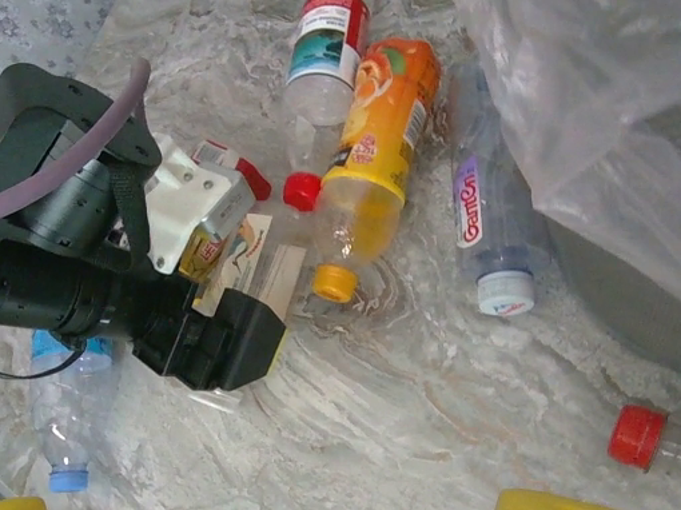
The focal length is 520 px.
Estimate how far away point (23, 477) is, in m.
0.518
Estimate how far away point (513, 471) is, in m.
0.312
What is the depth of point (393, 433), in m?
0.355
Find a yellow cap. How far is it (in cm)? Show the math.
Location: (334, 283)
Edges: (314, 276), (355, 290)
Span in pixels = sqrt((355 - 314)^2 + (290 - 276)^2) = 43 px
Real span: about 3.0 cm
Depth = focal length * real span / span in pixels = 520 * 3.0 / 43 = 36.3 cm
